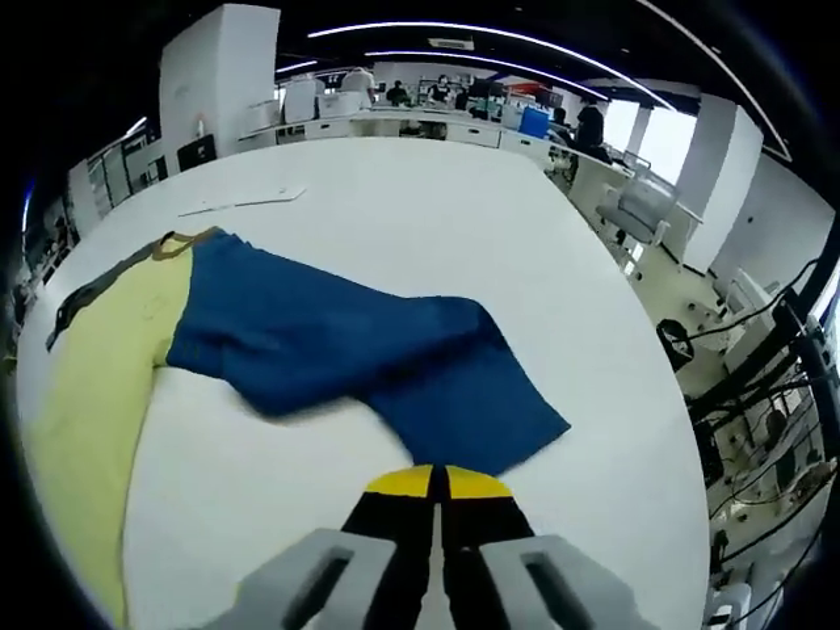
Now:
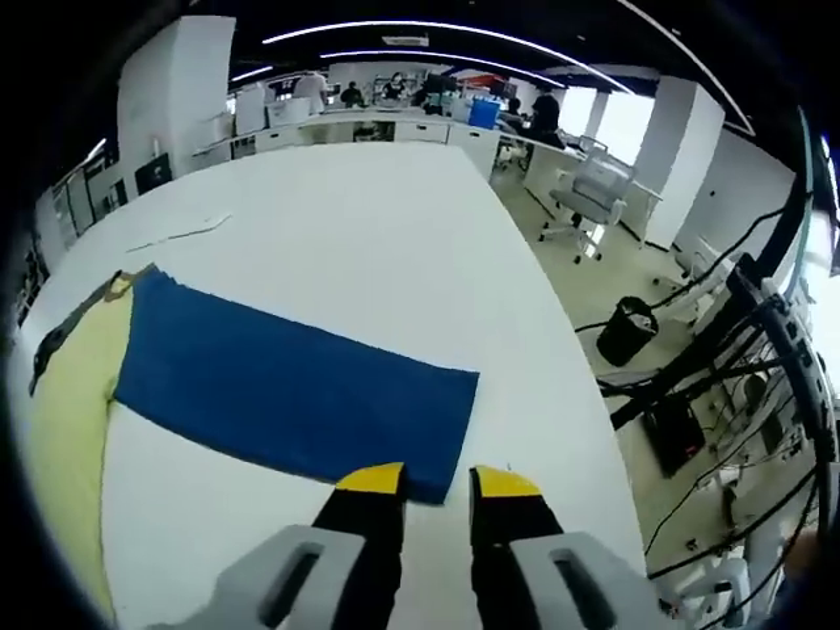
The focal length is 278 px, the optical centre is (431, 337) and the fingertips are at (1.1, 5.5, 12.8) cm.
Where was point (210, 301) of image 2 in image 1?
[289, 265]
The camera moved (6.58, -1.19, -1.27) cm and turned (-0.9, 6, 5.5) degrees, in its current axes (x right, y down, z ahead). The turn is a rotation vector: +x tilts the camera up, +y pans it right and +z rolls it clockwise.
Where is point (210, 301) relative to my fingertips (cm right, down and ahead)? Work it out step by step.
In image 1: (289, 265)
Lens distortion: too large to triangulate
Depth by eye ≈ 21.2 cm
Right of the camera ≈ -22.3 cm
Down from the camera ≈ -3.7 cm
From the fingertips = (right, down, depth) - fingertips = (-22.3, -3.7, 21.2) - (1.1, 5.5, 12.8) = (-23.4, -9.2, 8.4) cm
Between the fingers? no
